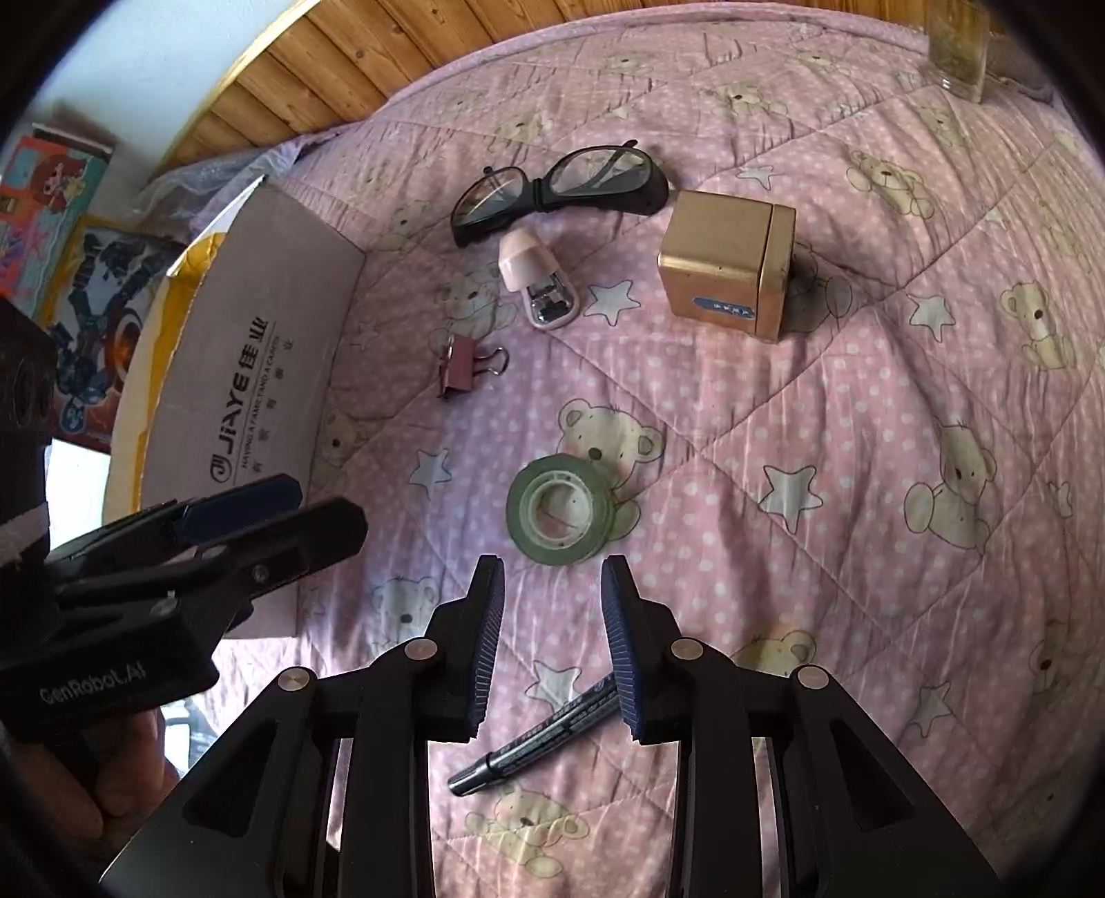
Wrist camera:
1. Grasp planning: width of the green tape roll (centimeters)?
4.9 centimetres.
2. What's the z-distance of the green tape roll from the camera (centimeters)?
18.6 centimetres.
